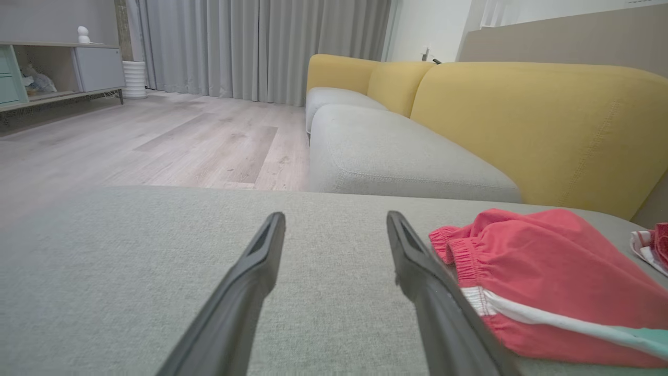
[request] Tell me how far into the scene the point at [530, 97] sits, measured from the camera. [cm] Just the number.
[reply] 75.7
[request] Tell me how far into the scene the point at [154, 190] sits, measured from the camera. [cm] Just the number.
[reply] 36.5
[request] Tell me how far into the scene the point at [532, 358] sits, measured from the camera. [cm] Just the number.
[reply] 18.2
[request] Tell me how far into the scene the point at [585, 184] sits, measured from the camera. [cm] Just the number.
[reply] 62.2
